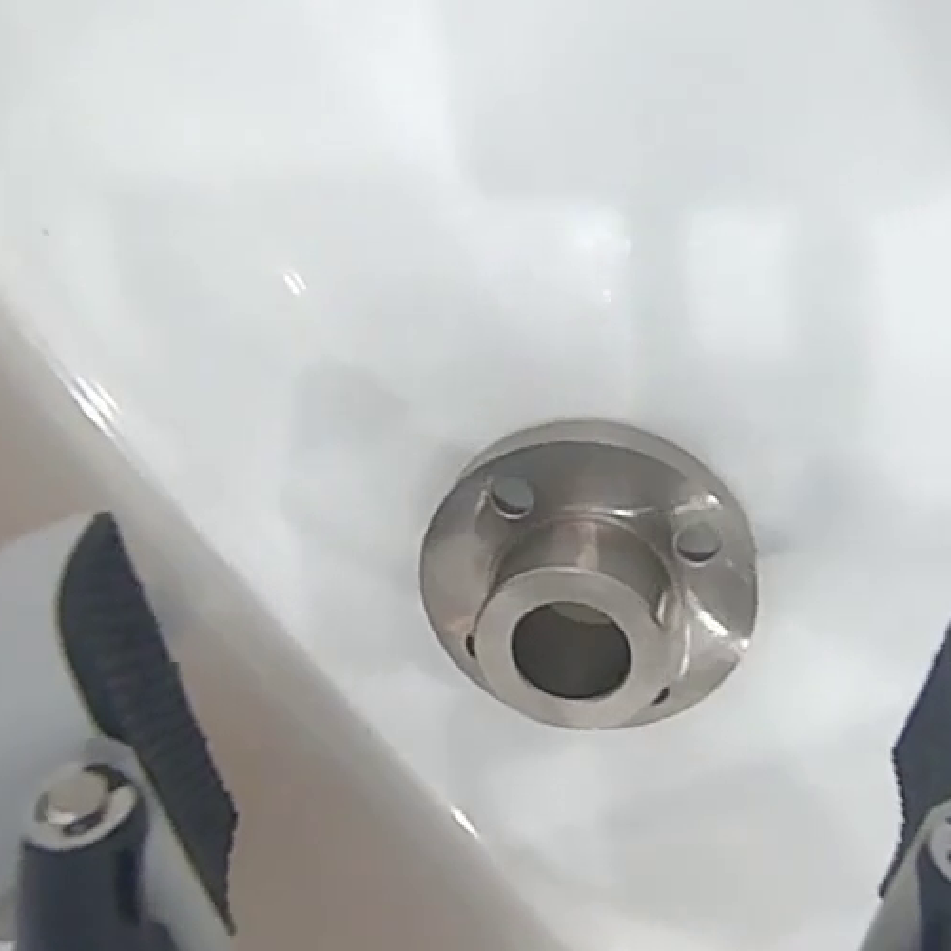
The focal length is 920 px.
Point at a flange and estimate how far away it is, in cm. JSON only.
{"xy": [588, 598], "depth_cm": 13.0}
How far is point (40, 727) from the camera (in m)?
0.090
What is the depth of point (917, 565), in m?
0.146
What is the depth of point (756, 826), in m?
0.180
